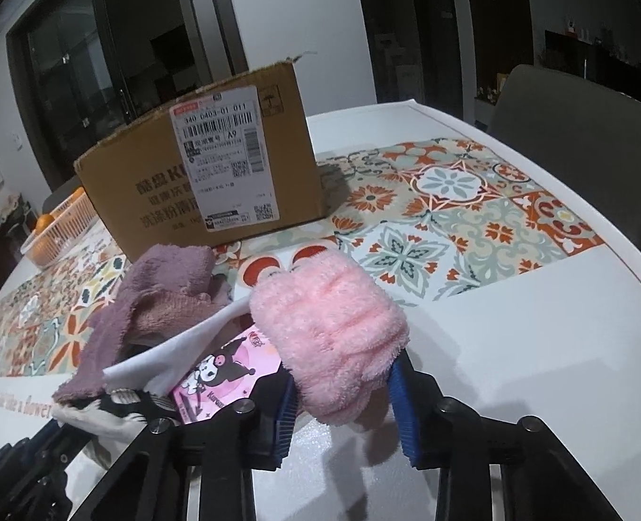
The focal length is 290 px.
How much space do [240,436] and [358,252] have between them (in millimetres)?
183

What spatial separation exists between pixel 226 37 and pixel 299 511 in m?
1.591

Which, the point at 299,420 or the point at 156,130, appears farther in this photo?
the point at 156,130

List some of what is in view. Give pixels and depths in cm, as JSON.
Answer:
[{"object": "packet", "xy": [217, 383], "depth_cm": 13.8}, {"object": "white cloth", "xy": [151, 369], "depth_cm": 13.3}, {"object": "patterned tile runner", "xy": [458, 213], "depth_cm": 24.5}, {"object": "purple towel", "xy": [160, 298], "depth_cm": 16.4}, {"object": "pink fluffy cloth", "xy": [330, 326], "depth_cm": 10.6}]

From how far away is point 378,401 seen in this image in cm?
14.1

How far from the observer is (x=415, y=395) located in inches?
3.21

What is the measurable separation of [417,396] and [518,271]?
0.157 meters

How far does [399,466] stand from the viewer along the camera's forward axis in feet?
0.365

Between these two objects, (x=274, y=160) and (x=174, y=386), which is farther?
(x=274, y=160)

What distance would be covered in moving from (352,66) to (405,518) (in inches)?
60.80

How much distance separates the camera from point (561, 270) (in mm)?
168

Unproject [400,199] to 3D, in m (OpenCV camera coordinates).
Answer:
(0.079, -0.061, 0.279)

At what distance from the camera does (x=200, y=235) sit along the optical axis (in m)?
0.273

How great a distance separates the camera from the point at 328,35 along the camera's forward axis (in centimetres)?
108.6

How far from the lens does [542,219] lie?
0.214 meters

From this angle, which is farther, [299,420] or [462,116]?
[462,116]

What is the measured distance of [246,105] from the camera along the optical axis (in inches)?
7.81

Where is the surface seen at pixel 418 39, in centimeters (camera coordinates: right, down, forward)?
(108.3, -263.0, 256.5)
